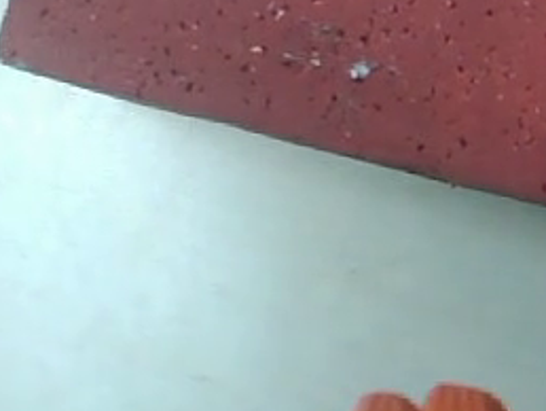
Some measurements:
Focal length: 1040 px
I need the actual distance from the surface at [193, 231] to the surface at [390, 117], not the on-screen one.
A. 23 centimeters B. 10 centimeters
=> B.
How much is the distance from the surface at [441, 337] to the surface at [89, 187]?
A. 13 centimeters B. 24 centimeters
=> A.
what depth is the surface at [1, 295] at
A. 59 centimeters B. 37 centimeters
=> B.
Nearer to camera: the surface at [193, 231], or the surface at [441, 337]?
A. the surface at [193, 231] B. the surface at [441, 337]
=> B.
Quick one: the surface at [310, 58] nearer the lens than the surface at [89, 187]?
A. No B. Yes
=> B.
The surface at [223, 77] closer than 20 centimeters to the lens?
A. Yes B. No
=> B.
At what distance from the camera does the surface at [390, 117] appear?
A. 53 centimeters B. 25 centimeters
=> B.
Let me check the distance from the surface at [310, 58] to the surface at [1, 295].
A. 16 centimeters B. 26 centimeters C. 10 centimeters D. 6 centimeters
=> A.
